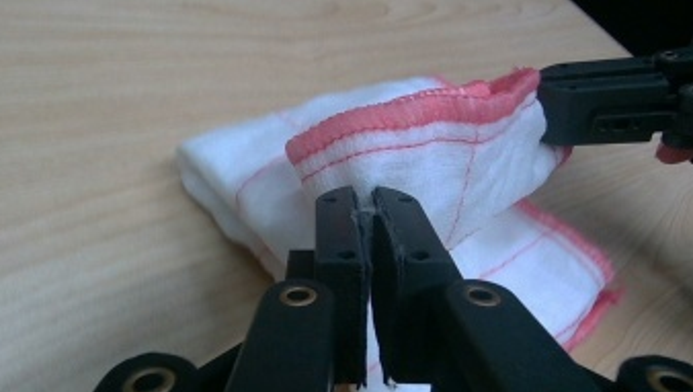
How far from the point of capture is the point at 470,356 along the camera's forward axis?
6.1 cm

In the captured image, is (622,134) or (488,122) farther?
(622,134)

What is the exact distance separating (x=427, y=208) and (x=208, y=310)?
7.3 centimetres

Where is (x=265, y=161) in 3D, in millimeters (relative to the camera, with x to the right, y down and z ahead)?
(-28, -12, 153)

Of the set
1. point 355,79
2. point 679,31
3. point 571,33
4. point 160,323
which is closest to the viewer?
point 160,323

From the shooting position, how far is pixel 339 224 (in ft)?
0.29

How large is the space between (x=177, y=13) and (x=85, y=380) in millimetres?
172

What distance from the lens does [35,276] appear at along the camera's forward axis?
12.0 cm

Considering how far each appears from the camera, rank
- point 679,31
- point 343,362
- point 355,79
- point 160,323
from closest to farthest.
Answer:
point 343,362 < point 160,323 < point 355,79 < point 679,31

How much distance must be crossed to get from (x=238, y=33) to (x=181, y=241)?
0.12 m

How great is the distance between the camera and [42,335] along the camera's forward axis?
0.369ft

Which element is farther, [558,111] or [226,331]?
[558,111]

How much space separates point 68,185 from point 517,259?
0.16 metres

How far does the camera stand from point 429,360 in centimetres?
7.8

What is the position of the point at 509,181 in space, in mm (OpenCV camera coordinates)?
(57, -5, 160)

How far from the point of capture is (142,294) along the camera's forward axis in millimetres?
129

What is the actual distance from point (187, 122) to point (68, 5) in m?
0.08

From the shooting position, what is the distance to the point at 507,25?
367 mm

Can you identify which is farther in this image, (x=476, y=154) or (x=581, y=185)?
(x=581, y=185)

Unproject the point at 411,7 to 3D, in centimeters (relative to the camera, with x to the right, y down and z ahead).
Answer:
(4.5, -13.2, 31.8)

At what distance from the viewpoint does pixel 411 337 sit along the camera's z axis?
0.08m

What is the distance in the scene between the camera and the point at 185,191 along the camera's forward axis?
15.6 centimetres

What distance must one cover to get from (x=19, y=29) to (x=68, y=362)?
136 mm
